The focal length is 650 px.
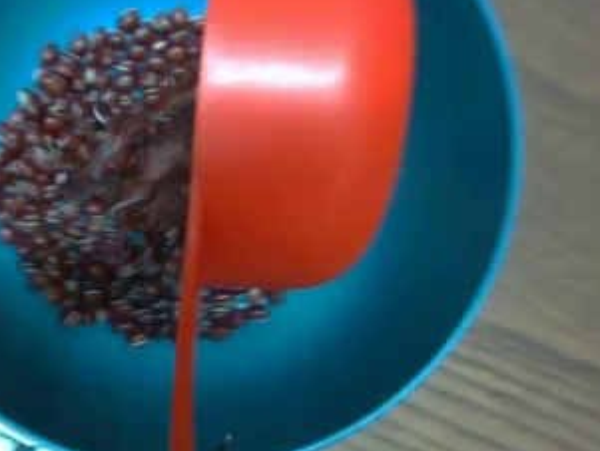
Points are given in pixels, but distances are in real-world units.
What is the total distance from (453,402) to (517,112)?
0.14m

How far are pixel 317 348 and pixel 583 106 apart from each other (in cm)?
17.9

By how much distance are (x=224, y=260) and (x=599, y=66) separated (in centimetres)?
25.4

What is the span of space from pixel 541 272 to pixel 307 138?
21.4 centimetres

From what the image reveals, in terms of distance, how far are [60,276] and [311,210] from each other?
12.3 cm

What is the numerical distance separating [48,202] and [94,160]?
20 mm

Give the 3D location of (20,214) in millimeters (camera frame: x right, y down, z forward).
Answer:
(-88, -4, 195)

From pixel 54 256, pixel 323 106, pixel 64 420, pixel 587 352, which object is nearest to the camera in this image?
pixel 323 106

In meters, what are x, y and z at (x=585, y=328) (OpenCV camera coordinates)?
(0.117, 0.044, 0.288)

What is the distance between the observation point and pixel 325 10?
101 millimetres

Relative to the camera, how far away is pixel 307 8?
10.1 centimetres

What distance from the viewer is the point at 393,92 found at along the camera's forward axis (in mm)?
106

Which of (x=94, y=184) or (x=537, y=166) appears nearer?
(x=94, y=184)

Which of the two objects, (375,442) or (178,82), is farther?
(375,442)

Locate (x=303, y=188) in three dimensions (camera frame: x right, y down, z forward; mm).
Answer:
(0, -6, 102)

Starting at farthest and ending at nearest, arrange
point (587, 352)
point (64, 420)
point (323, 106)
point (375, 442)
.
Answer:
point (587, 352), point (375, 442), point (64, 420), point (323, 106)

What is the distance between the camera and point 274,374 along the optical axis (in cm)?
19.2

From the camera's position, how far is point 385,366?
170mm

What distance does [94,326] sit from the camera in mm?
201

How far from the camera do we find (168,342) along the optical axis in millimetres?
207

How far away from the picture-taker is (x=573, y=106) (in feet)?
0.99

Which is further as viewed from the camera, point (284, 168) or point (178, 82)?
point (178, 82)

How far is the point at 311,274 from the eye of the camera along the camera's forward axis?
113 mm
